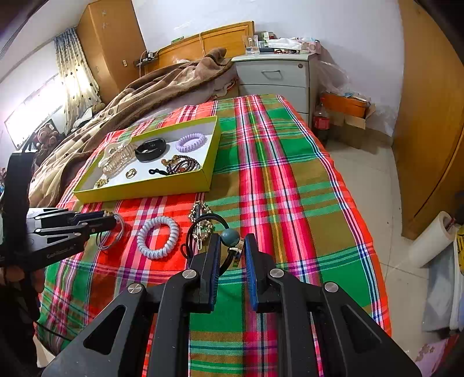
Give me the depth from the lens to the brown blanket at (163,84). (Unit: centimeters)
about 97.2 cm

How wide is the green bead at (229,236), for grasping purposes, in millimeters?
about 13 mm

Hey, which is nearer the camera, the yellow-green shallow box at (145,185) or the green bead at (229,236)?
the green bead

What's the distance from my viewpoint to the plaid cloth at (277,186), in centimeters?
about 19.9 cm

